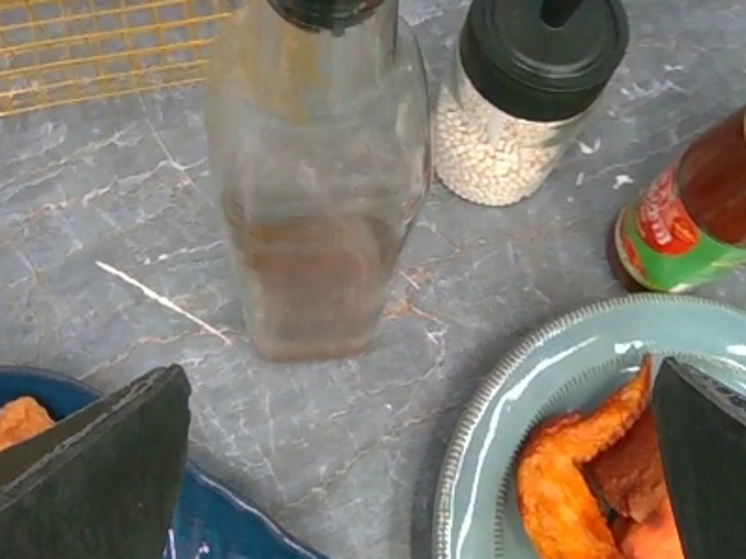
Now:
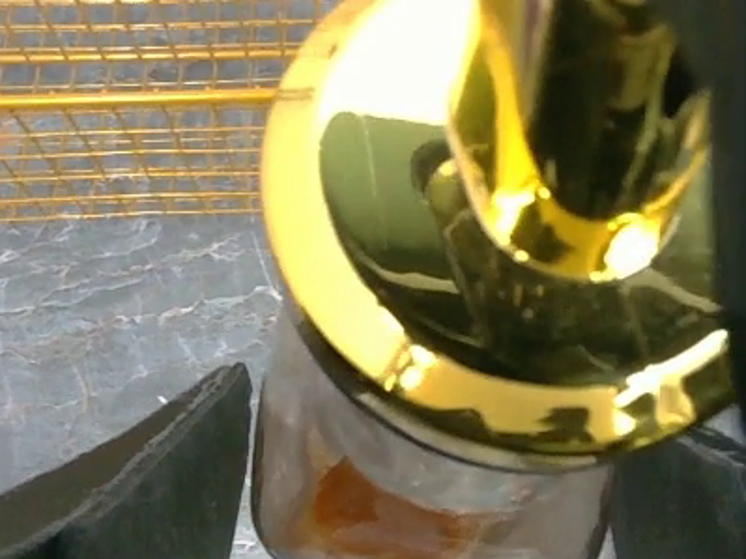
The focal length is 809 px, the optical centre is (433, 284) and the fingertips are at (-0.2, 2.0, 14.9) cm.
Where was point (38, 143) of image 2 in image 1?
out of view
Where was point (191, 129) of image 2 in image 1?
[55, 20]
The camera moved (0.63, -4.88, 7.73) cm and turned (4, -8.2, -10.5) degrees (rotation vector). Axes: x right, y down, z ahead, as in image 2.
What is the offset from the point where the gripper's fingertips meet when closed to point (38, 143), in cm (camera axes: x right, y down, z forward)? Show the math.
Match in image 1: out of view, so can't triangulate
Depth by eye ≈ 32.0 cm
Right of the camera ≈ -15.8 cm
Down from the camera ≈ -5.6 cm
Offset = (right, down, depth) - fingertips = (-15.8, -5.6, 32.0) - (-0.2, 2.0, 14.9) = (-15.6, -7.6, 17.1) cm
Is that point where the fingertips would close? no
